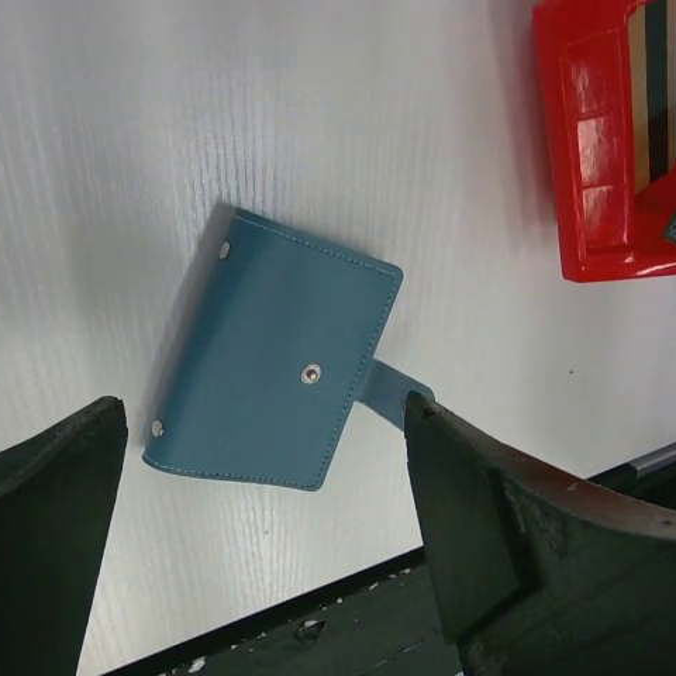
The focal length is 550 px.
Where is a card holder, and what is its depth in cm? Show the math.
Location: (275, 366)
Edges: (265, 484), (351, 250)
Size in the image = sqrt((351 - 265)**2 + (484 - 250)**2) = 249 px
Physical size ~ 10.2 cm
Depth = focal length * physical size / size in the image = 550 * 10.2 / 249 = 22.5 cm
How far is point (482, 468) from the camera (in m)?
0.094
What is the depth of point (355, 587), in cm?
31.1
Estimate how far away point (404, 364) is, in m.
0.265
